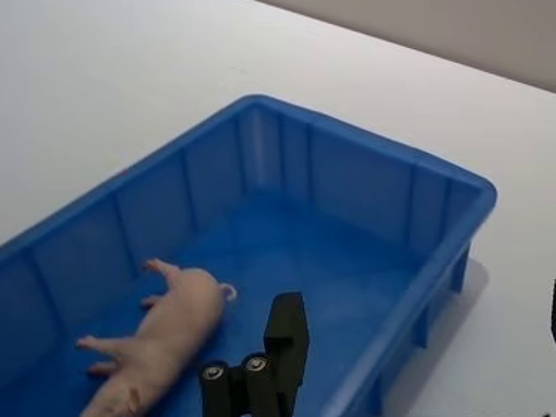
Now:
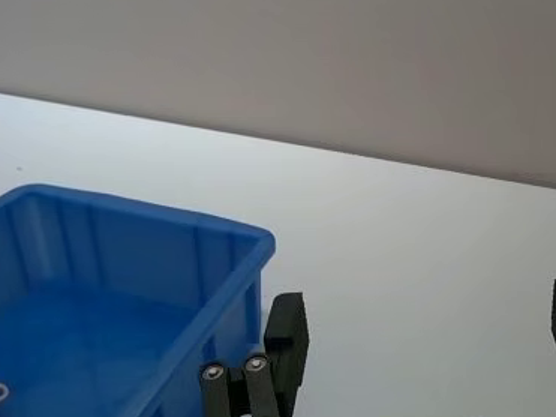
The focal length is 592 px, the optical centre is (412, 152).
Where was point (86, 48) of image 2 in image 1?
out of view
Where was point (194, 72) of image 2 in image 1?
out of view
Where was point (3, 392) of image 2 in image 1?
[232, 292]
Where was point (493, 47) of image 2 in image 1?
out of view
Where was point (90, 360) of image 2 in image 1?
[300, 278]
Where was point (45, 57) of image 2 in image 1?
out of view
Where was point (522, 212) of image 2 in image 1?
out of view
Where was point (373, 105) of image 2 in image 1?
out of view
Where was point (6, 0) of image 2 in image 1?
out of view
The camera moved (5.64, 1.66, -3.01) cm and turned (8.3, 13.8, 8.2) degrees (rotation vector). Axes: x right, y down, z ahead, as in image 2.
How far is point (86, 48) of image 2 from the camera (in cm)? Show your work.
In image 1: out of view, so can't triangulate
Depth by eye ≈ 63.0 cm
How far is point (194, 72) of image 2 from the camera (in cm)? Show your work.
In image 1: out of view, so can't triangulate
Depth by eye ≈ 61.8 cm
